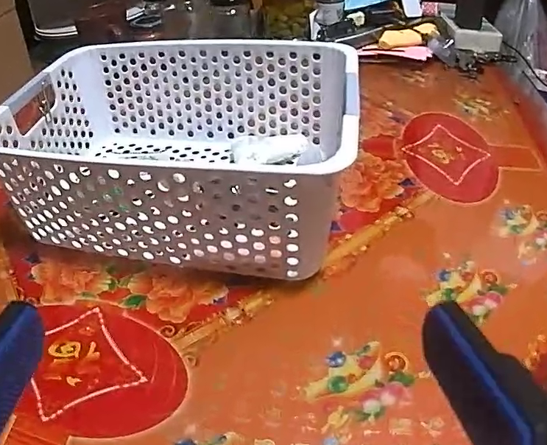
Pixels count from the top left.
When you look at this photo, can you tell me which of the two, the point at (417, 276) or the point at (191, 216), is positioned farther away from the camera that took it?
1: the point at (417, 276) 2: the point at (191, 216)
1
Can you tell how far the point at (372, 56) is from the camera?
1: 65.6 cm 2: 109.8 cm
1
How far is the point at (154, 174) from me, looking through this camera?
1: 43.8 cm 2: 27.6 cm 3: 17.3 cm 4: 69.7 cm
2
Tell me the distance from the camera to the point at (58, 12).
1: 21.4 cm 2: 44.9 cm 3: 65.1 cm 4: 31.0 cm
3
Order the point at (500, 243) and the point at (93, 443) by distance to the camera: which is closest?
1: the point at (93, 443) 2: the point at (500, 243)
1
